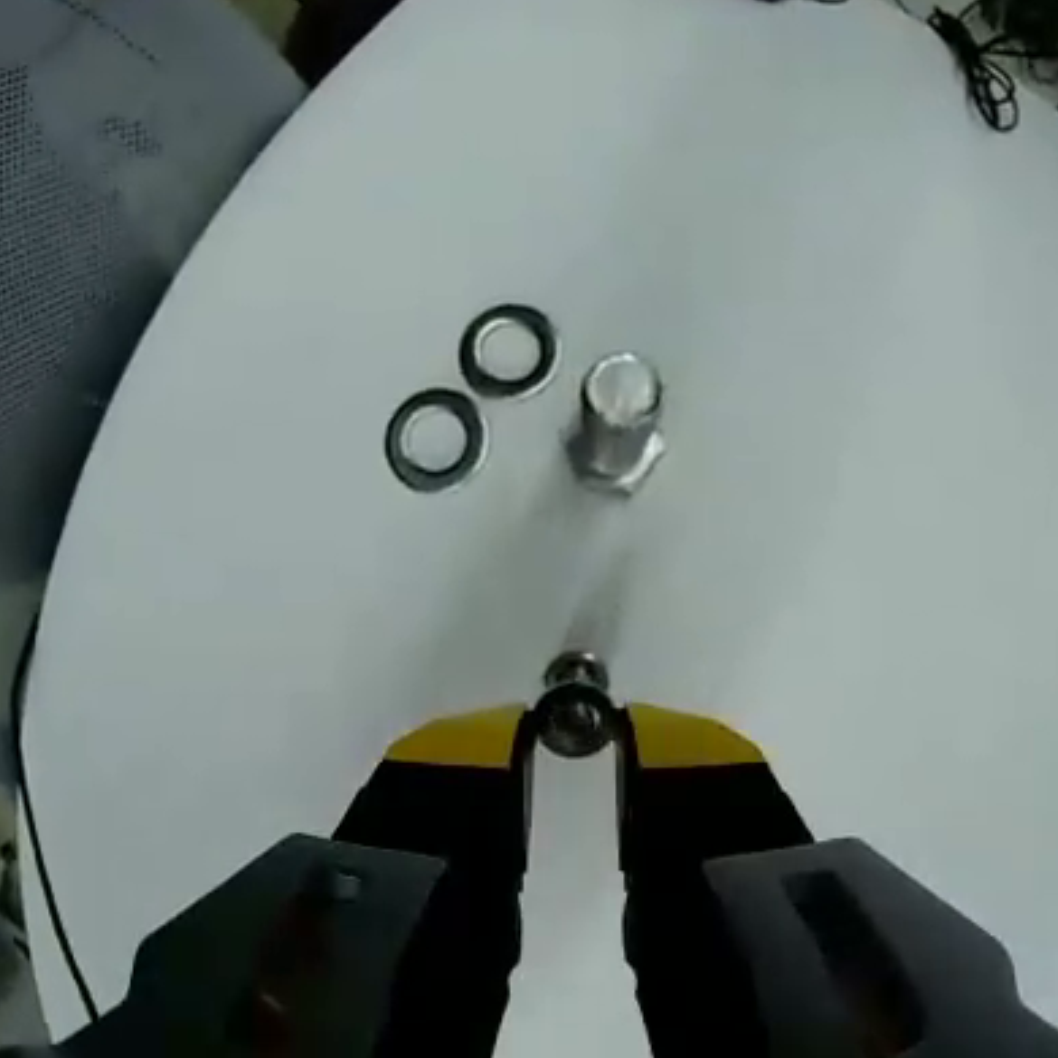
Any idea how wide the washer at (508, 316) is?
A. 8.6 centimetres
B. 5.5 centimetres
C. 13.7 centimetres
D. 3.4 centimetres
D. 3.4 centimetres
